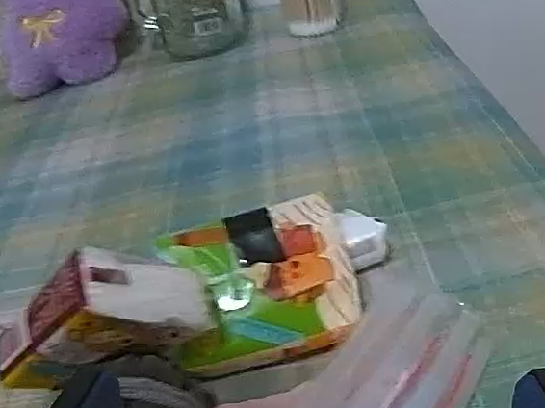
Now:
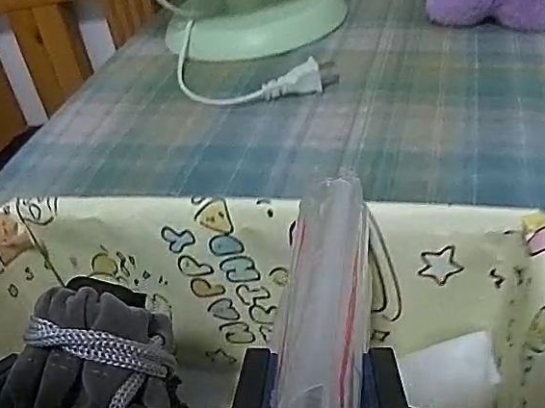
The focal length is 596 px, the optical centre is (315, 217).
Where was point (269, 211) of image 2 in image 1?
out of view
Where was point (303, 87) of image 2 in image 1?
out of view
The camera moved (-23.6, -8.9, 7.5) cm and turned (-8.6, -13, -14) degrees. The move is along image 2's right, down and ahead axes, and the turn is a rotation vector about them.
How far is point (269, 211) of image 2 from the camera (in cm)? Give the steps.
Match in image 1: out of view, so can't triangulate
Estimated depth ≈ 18.6 cm
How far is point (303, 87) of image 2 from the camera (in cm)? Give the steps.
Match in image 1: out of view, so can't triangulate
Estimated depth ≈ 42.5 cm
